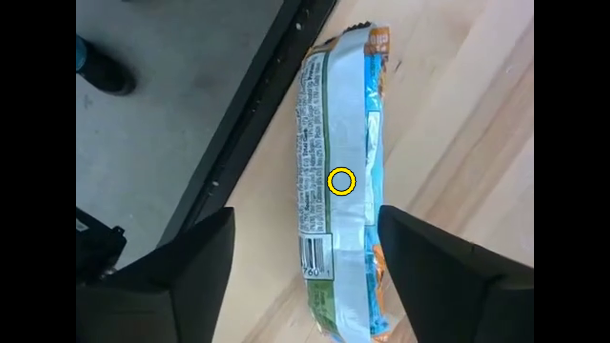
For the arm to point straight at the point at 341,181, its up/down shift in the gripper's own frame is 1.1 cm up.
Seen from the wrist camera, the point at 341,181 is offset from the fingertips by 1.1 cm to the right.
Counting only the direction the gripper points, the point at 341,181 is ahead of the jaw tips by 1.3 cm.
